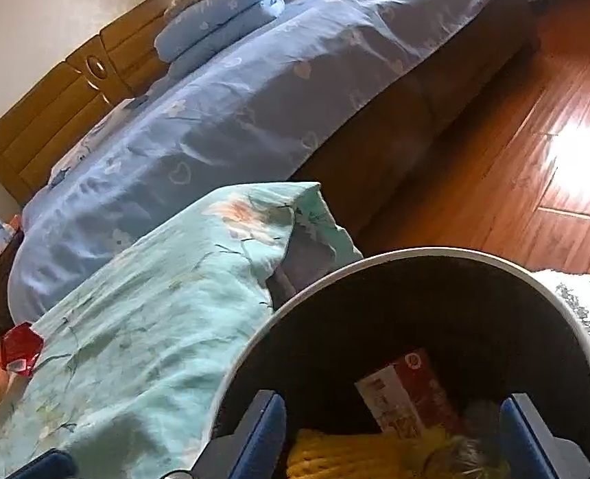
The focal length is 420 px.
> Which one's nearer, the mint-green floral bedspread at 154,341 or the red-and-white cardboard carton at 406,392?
the red-and-white cardboard carton
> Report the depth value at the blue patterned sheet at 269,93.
74.2cm
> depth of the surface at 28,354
41.9cm
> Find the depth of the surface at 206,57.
164.1cm
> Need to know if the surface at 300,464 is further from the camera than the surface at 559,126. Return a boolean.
false
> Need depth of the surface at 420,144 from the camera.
101.4cm
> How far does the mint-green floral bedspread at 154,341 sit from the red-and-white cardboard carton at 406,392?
17.2cm
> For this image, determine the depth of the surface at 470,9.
102.4cm
